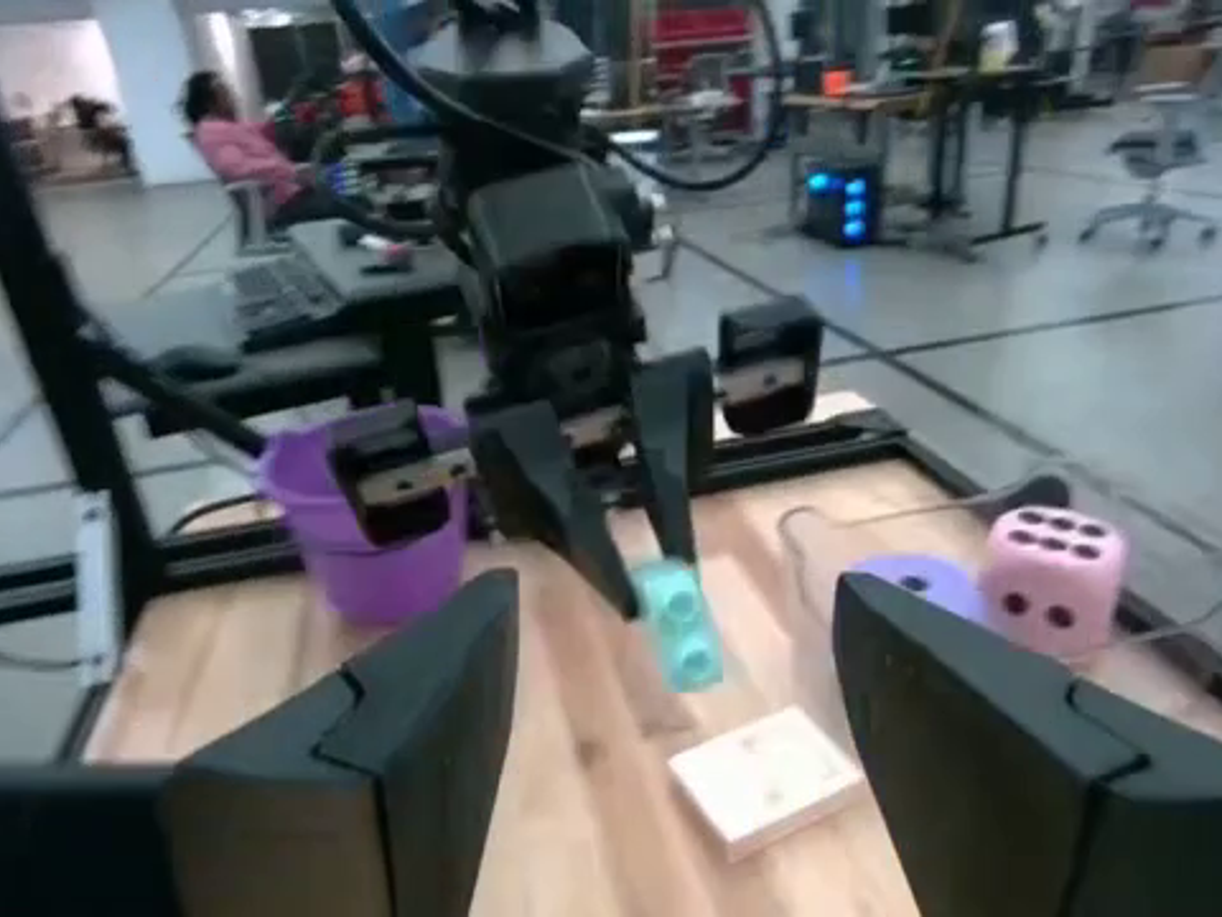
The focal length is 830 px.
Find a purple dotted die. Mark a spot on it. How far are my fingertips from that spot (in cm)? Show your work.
Where the fingertips would meet: at (682, 602), depth ≈ 10.9 cm
Purple dotted die: at (933, 574), depth ≈ 52.5 cm
Ahead = object depth − fingertip depth = 52.5 − 10.9 = 41.6 cm
Right of the fingertips ≈ 19.9 cm
Down from the fingertips ≈ 5.3 cm
Total distance = √(ahead² + right² + down²) = √(41.6² + 19.9² + 5.3²) = 46.4 cm
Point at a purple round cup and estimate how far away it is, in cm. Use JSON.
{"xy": [383, 584], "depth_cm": 62.0}
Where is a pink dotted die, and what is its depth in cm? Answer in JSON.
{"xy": [1055, 551], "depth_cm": 54.1}
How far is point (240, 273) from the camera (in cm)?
139.1
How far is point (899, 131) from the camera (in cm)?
551.7
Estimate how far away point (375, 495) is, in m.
0.300
